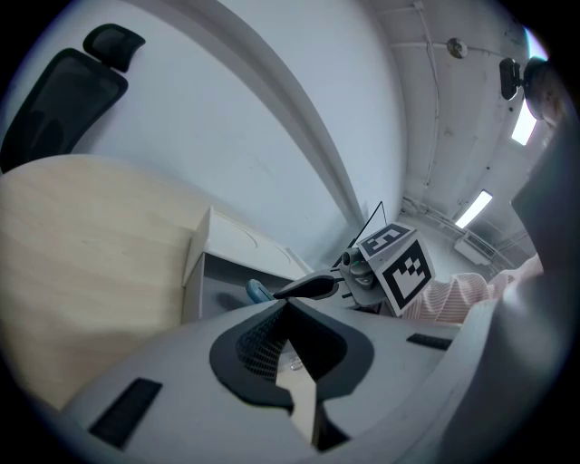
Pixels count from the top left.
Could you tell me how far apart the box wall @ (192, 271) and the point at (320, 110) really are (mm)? 915
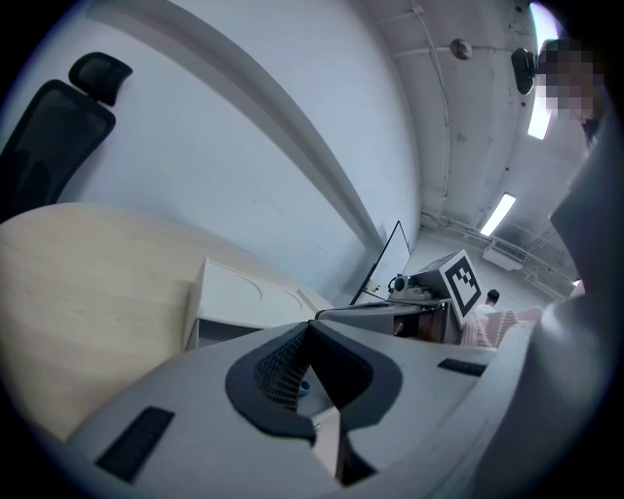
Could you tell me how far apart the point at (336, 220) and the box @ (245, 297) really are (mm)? 1120
